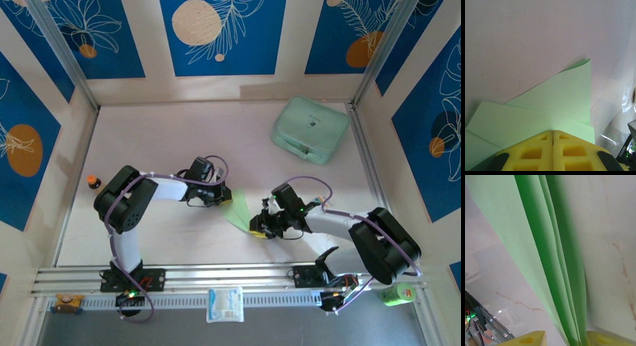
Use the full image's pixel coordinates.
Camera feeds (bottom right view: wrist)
> Is it an upward or downward move in the gripper's image to point at the upright folded layers at pixel (549,251)?
Head up to aim at the upright folded layers at pixel (549,251).
> Give me the depth of the upright folded layers at pixel (549,251). No need to be exact.
Roughly 3 inches.
